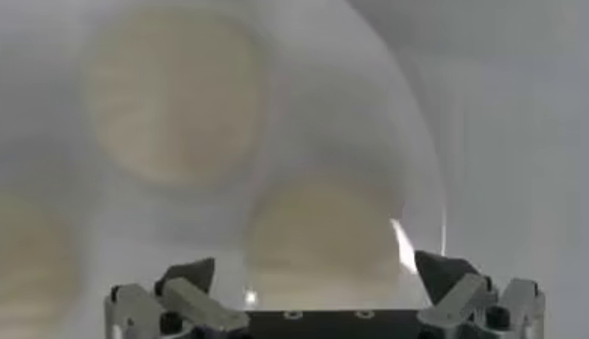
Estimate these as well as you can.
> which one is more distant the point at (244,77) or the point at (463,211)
point at (463,211)
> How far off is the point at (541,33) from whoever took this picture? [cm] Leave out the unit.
31.4
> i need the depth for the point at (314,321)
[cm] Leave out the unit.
16.2
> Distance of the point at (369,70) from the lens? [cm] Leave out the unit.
25.0
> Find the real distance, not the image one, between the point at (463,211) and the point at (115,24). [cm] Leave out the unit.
22.1
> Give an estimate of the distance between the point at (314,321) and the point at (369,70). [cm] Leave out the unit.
13.6
